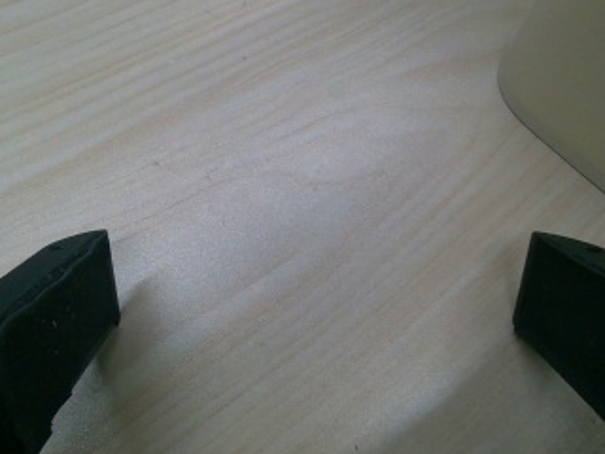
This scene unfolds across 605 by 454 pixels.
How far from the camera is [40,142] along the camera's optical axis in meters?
0.12

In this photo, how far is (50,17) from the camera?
141 mm

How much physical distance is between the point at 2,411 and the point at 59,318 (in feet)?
0.05

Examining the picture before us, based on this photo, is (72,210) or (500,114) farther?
(500,114)

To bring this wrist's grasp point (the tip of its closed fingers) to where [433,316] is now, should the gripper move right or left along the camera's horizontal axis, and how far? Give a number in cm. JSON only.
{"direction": "right", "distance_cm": 3.0}

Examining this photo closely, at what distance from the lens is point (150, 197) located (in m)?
0.11

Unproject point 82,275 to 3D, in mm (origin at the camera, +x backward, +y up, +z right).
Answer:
(-73, -9, -40)

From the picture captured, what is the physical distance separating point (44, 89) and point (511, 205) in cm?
14.8

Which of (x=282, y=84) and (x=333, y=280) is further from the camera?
(x=282, y=84)

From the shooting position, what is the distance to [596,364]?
0.242ft

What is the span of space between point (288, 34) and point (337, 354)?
109mm

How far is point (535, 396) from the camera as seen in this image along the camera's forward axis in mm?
99

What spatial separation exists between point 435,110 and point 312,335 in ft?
0.27

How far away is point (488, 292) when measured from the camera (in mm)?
109

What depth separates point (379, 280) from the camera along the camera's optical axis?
0.355 ft

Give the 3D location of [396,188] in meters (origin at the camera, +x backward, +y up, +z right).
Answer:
(-0.121, 0.011, 0.027)

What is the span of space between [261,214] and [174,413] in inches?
2.12

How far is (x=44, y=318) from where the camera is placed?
0.06 meters

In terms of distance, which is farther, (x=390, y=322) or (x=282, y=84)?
(x=282, y=84)

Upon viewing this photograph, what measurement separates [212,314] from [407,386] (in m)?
0.05

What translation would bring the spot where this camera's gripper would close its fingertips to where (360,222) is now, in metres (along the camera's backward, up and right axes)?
(-0.001, 0.009, 0.013)

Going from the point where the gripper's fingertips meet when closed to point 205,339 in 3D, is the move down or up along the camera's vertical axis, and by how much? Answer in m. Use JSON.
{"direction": "down", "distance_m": 0.020}

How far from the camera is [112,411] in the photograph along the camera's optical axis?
90 millimetres

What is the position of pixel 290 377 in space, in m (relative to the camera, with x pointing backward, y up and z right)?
(-0.096, -0.035, -0.003)

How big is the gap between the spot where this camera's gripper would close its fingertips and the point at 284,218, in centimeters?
1.3
